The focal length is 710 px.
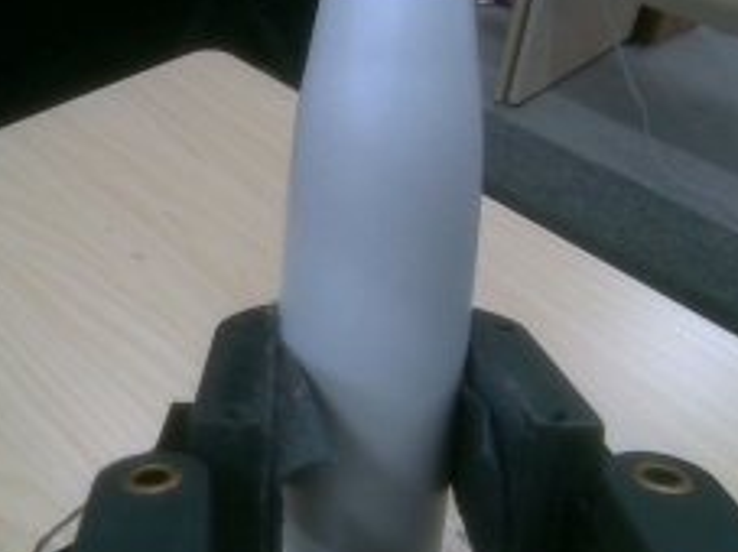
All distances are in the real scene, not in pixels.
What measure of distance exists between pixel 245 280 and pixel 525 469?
0.343m

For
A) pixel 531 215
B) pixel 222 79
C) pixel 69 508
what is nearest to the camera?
pixel 69 508

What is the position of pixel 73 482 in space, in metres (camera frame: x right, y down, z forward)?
(-0.135, 0.094, 0.307)

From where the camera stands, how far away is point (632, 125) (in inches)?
62.22

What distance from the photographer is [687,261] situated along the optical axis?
132.4cm

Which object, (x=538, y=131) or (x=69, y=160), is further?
(x=538, y=131)

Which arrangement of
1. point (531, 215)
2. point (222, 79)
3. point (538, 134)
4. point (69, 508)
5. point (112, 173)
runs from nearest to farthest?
point (69, 508), point (112, 173), point (222, 79), point (531, 215), point (538, 134)

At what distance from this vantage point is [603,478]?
7.2cm

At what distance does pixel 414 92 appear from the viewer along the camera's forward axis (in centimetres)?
8.3

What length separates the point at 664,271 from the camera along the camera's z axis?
1.304 metres

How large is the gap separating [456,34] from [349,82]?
0.014 metres

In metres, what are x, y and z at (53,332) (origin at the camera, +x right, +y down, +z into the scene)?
(-0.171, 0.031, 0.367)

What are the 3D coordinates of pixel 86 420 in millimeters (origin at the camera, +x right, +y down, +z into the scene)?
(-138, 71, 330)

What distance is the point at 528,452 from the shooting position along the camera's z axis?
0.243 feet

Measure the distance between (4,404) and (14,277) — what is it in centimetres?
9.1

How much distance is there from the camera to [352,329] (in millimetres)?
86

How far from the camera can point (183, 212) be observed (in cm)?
44.5

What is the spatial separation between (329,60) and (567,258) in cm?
37.4

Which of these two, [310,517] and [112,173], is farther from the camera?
[112,173]

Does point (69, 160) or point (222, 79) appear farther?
point (222, 79)

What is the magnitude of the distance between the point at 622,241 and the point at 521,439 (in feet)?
4.435

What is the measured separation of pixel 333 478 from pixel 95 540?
0.038m

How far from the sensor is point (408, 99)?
8.3cm
